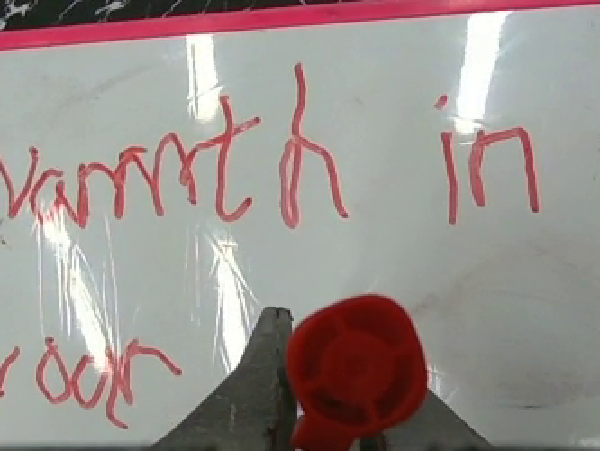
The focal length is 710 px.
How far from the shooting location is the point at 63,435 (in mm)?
251

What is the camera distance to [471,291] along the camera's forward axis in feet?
0.687

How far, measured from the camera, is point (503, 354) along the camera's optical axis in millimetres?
208

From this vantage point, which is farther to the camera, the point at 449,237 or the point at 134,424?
the point at 134,424

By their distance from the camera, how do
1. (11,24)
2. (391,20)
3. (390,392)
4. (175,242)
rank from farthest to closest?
(11,24) → (175,242) → (391,20) → (390,392)

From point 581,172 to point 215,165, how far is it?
0.112 metres

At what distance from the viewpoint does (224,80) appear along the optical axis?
8.87 inches

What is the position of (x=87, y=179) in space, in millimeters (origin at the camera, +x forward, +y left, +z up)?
(241, 71, 15)

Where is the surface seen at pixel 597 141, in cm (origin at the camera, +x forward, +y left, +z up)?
(19.7, -8.5, 2.4)

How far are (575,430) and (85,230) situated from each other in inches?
6.68

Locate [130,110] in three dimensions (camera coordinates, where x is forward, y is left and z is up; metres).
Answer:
(0.234, 0.055, 0.037)

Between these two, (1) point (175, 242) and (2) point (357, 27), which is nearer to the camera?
(2) point (357, 27)

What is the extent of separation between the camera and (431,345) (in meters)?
0.214

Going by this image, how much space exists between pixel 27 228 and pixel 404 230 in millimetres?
130

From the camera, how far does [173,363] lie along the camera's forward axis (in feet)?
0.778

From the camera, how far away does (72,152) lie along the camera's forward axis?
0.241 meters

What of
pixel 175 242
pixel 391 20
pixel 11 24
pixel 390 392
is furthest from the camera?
pixel 11 24

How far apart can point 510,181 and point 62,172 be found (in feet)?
0.483

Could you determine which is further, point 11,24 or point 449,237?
point 11,24

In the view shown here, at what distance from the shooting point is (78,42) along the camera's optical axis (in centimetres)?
23.7

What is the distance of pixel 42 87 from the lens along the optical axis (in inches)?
9.54

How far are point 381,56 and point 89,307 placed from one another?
0.128 metres
